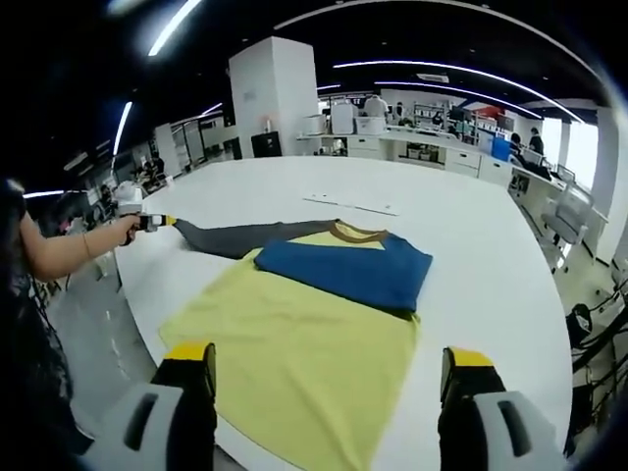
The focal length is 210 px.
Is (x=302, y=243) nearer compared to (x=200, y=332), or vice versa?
(x=200, y=332)

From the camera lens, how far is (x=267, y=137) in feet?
7.787

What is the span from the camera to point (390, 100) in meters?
5.093

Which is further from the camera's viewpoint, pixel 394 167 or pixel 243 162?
pixel 243 162

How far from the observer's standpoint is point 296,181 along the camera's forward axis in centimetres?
80.4

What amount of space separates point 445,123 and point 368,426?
21.730ft

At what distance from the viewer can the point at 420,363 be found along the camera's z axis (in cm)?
20.7

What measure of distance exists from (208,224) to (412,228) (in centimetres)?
57.9

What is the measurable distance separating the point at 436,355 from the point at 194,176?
1.840m

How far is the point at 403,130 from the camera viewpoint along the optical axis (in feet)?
12.656

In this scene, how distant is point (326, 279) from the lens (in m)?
0.338

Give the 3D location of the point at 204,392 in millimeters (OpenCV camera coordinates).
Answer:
(-54, 63, 66)

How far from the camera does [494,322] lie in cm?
22.5

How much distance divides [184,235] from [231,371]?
415 millimetres

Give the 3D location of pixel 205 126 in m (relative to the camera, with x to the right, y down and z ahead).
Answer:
(-3.594, -3.811, 4.657)

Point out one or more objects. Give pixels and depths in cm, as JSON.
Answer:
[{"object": "broad white table", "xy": [471, 245], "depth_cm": 37.9}]

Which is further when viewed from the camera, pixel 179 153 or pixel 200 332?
pixel 179 153

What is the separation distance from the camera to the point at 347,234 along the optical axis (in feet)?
1.454
